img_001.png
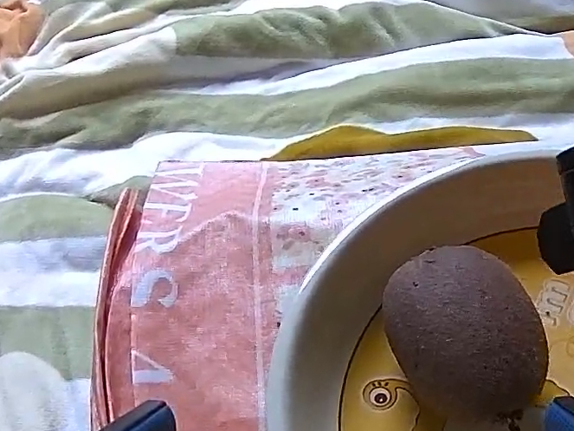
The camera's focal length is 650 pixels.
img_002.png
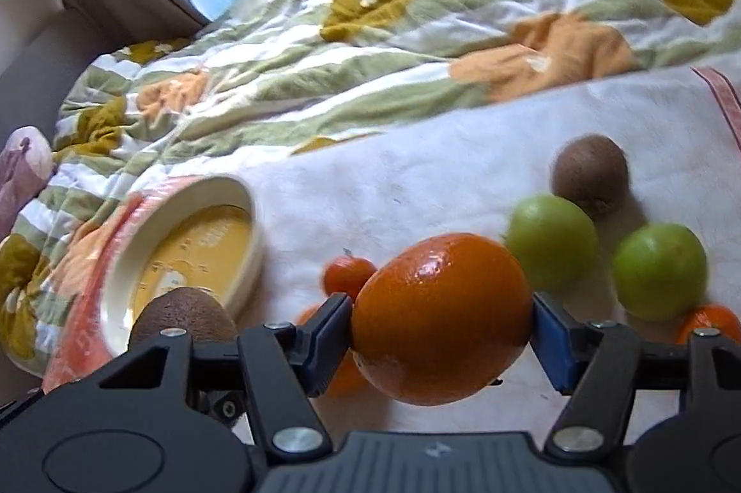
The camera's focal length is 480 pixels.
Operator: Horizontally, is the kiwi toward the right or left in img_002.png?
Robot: Right
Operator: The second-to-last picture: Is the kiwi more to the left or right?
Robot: Right
